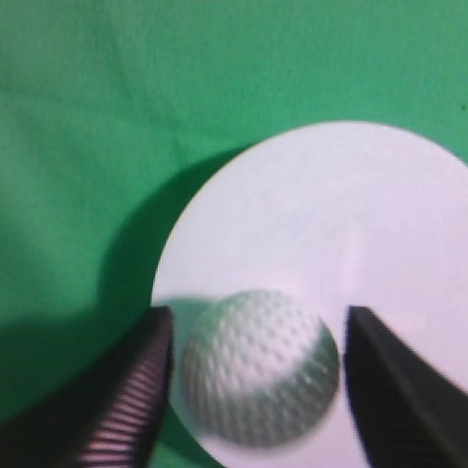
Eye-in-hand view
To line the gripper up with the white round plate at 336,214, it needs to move 2.4 cm right.
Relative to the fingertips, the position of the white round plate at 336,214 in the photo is higher.
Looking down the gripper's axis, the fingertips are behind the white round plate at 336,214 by 4.5 cm.
